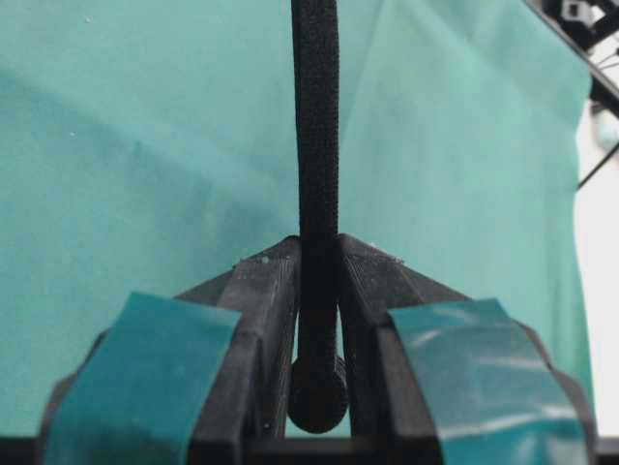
- dist the point at [574, 312] to the point at [359, 144] in m?
= 0.250
- how about the point at [104, 181], is it farther than 0.2 metres from the camera
Write 1 for yes and 0 for no.
= 1
- Any idea how far the point at [104, 181] is from the point at [272, 199] in m?
= 0.109
- Is the point at [574, 312] less than 0.25 metres from the camera? Write 1 for yes and 0 for no.
= 0
- Now determine: the point at [359, 144] or the point at [482, 131], which is farther from the camera?
= point at [482, 131]
- How far away from the viewer does the point at [317, 373] sit in m?
= 0.159
